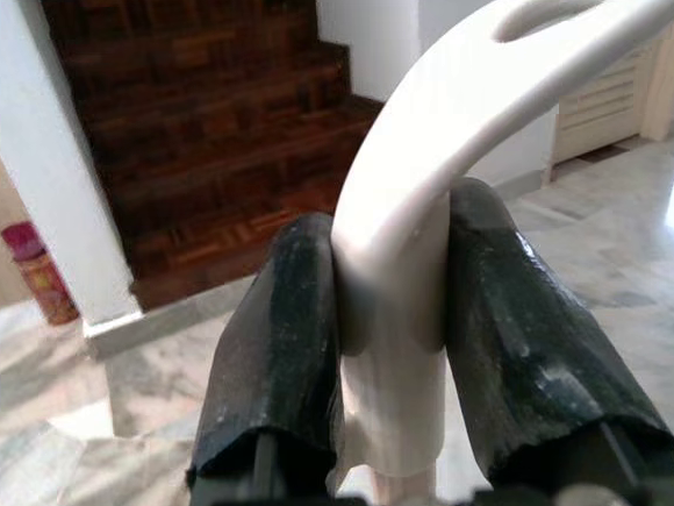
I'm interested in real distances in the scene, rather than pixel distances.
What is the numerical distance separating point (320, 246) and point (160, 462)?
104.0cm

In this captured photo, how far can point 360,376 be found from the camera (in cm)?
8.8

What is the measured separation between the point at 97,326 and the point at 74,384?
0.476ft

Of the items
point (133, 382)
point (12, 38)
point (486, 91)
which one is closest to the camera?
point (486, 91)

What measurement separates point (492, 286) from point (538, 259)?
1.1 cm

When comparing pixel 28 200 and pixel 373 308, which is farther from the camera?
pixel 28 200

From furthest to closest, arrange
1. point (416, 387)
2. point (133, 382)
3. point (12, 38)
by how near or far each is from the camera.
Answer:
point (133, 382), point (12, 38), point (416, 387)

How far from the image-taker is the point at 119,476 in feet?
3.109

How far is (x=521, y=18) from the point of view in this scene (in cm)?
6.8

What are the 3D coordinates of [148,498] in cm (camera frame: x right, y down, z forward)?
(-35.3, 45.8, 90.2)

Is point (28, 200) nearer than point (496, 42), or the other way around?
point (496, 42)

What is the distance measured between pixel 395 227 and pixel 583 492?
0.153ft

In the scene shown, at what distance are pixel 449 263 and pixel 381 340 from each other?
0.67 inches

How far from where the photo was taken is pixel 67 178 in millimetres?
1003

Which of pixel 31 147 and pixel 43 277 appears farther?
pixel 43 277

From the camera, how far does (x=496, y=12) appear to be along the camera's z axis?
0.231ft

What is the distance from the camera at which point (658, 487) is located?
6.5cm

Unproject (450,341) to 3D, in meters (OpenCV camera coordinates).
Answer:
(0.019, 0.015, 0.079)

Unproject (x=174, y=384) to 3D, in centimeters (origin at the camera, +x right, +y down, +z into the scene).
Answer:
(-38.1, 30.8, 112.6)

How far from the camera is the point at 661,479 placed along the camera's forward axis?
6.6 cm

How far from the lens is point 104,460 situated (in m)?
0.982

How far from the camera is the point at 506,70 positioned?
0.197 ft

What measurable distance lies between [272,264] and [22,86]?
1068 millimetres
